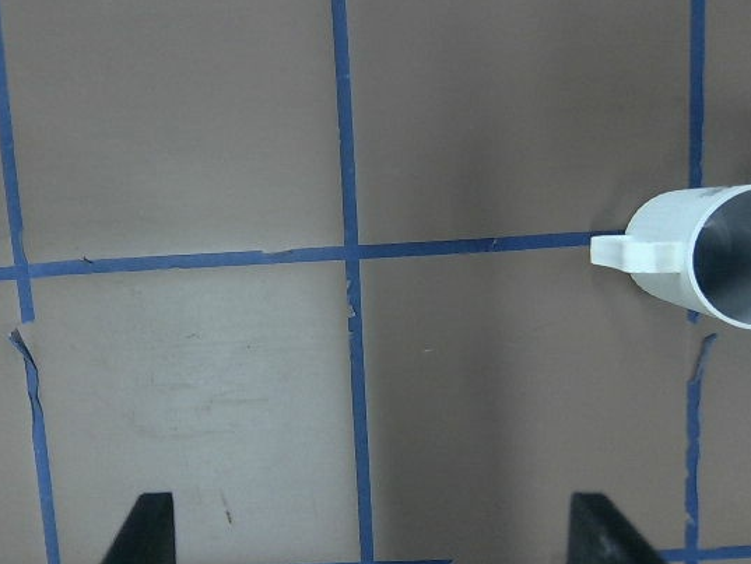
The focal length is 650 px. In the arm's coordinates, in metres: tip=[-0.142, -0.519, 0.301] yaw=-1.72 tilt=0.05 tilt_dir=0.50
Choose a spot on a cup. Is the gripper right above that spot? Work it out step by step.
Cup: pixel (691, 245)
Spot straight below the gripper: (349, 323)
Gap right in the image ~ 0.188 m
Gap up in the image ~ 0.055 m
Image right, in the arm's axes = (cos(yaw), sin(yaw)) = (cos(-1.72), sin(-1.72)) = (-0.149, -0.989)
Image up, in the arm's axes = (-sin(yaw), cos(yaw)) = (0.989, -0.149)
Move = gap right * image right + gap up * image up = 0.188 * (-0.149, -0.989) + 0.055 * (0.989, -0.149) = (0.026, -0.194) m
Target = tip + move = (-0.142, -0.519) + (0.026, -0.194) = (-0.116, -0.713) m
Distance to move = sqrt(0.026**2 + (-0.194)**2) = 0.196 m
Lined up (within 0.02 m)? 0.196 >= 0.02, so no
